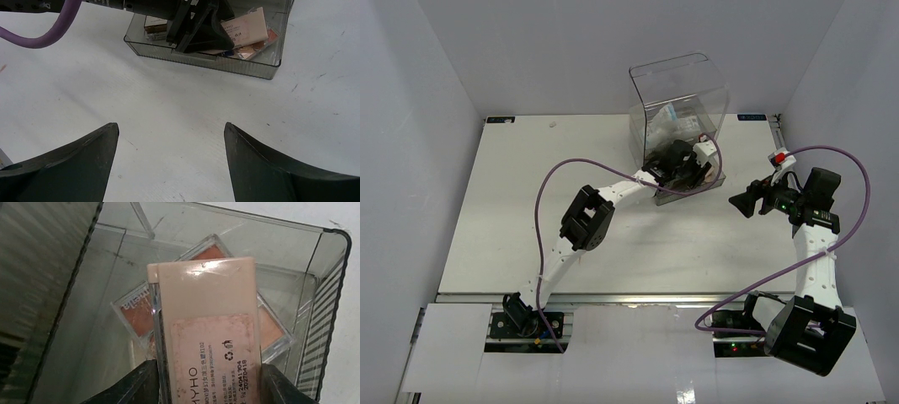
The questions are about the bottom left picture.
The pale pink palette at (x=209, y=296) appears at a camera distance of 5.4 inches.
